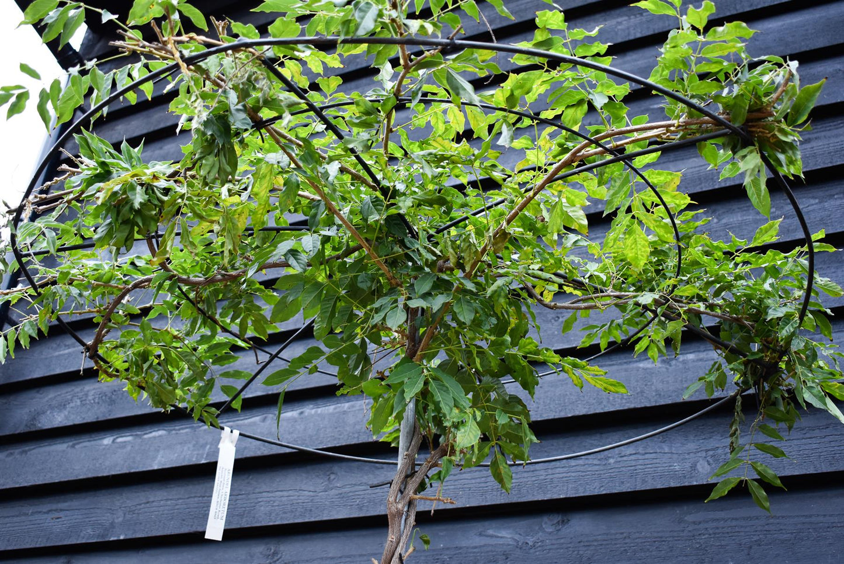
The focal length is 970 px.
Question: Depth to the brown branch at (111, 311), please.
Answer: The z-distance from the camera to the brown branch at (111, 311) is 5.1ft.

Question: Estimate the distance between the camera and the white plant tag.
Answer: The white plant tag lies at roughly 5.5ft from the camera.

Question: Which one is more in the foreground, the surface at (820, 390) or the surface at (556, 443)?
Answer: Of the surface at (820, 390) and the surface at (556, 443), the camera is closer to the surface at (820, 390).

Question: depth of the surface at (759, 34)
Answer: The surface at (759, 34) is at a depth of 7.5ft.

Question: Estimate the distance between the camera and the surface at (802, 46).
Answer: The depth at the surface at (802, 46) is 7.2ft.

